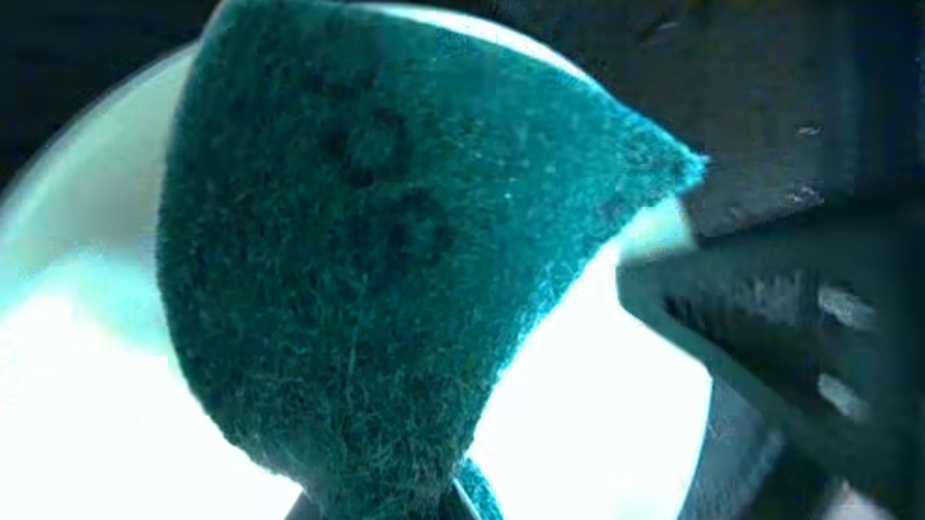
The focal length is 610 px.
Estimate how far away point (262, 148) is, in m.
0.082
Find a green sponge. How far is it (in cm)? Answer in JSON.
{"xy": [407, 177], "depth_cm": 7.7}
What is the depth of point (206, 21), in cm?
12.5
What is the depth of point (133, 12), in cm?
11.9
